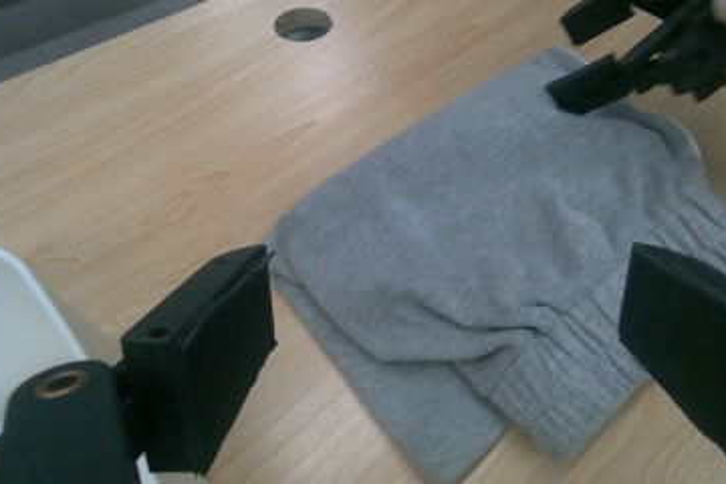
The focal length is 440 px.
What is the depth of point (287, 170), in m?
0.290
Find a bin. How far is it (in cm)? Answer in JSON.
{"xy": [11, 323], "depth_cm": 17.9}
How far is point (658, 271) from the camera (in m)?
0.081
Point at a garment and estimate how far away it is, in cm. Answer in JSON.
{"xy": [505, 273], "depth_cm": 21.5}
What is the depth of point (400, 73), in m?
0.343
